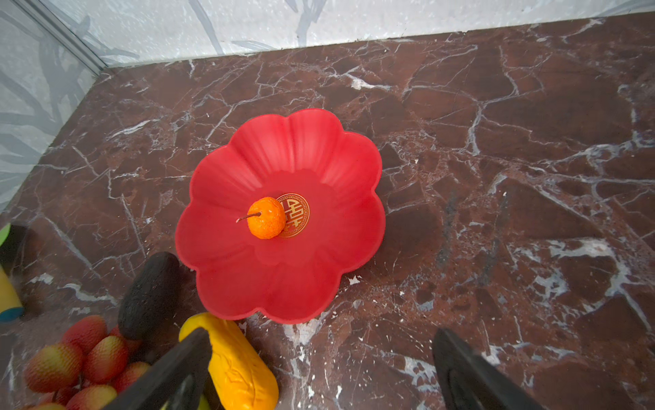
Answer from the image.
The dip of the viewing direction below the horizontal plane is 63 deg.
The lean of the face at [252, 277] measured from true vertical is 48 deg.
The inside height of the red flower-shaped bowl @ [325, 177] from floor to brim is 49 millimetres.
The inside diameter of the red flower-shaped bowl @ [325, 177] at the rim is 234 millimetres.
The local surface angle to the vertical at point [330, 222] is 78 deg.
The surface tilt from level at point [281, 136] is 46 deg.
